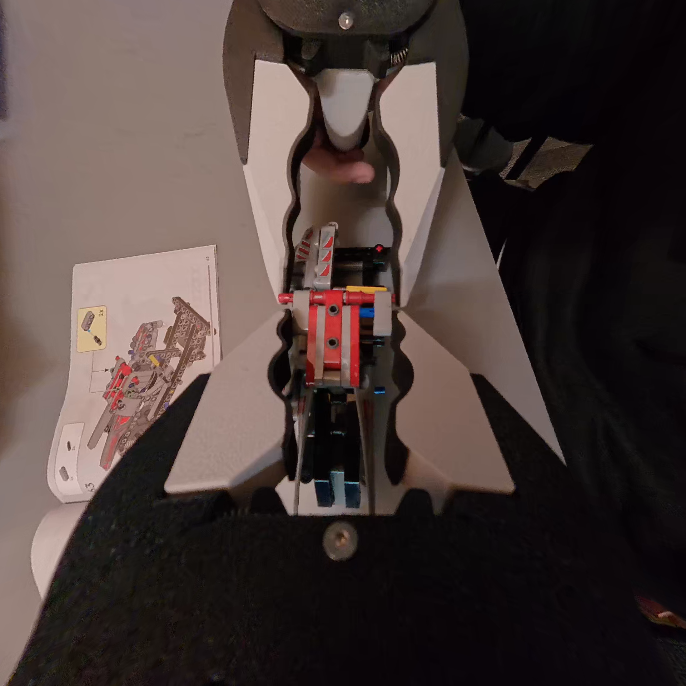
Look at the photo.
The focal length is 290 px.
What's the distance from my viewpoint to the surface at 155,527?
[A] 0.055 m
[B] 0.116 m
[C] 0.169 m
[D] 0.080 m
[A] 0.055 m
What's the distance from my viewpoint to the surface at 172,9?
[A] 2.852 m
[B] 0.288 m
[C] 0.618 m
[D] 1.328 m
[B] 0.288 m
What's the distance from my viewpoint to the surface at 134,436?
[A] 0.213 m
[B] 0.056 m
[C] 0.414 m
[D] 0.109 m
[A] 0.213 m
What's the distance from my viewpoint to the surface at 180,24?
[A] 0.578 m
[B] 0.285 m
[B] 0.285 m
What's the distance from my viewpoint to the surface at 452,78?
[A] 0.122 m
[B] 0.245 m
[A] 0.122 m
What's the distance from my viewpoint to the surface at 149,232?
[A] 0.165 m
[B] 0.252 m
[B] 0.252 m
